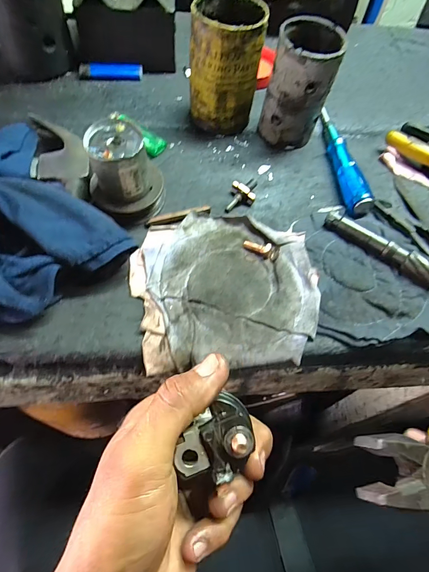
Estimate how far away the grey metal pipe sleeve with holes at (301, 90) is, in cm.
37.4
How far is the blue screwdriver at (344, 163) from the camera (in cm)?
38.6
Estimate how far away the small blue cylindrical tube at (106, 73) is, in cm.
44.0
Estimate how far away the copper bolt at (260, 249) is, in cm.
32.0
